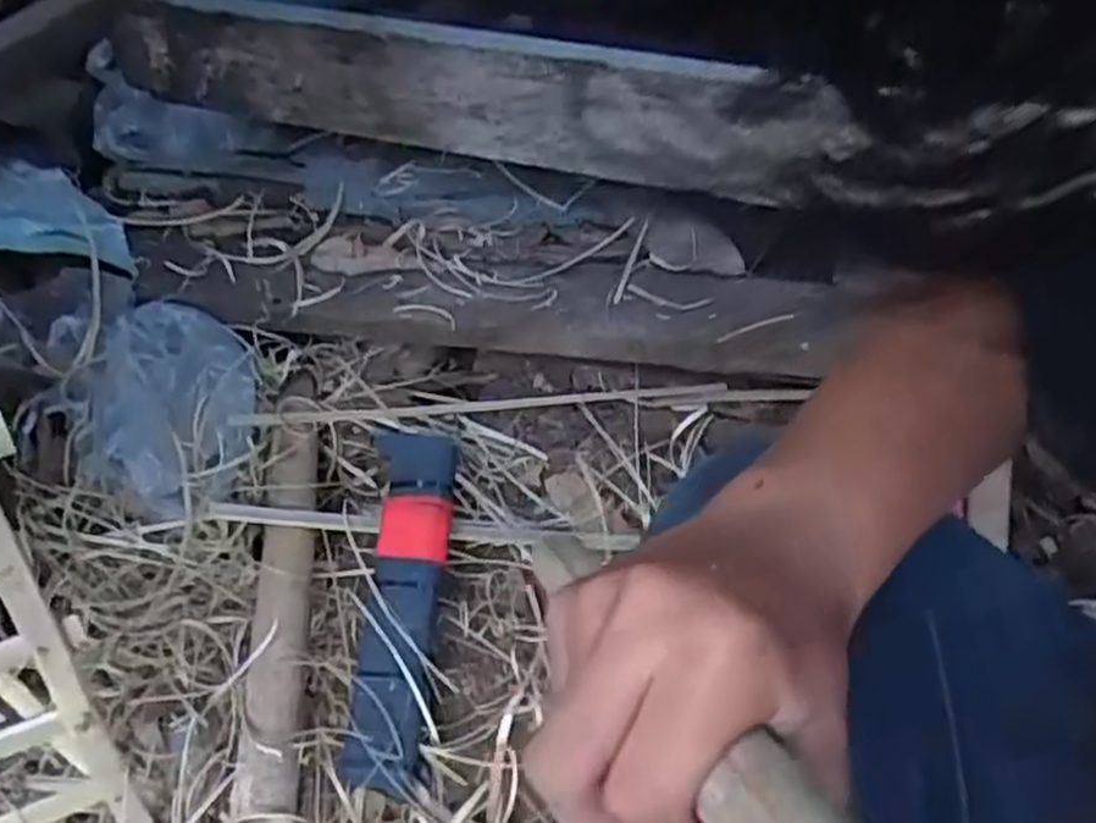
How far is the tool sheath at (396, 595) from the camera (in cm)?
76.4
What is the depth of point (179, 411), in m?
0.835
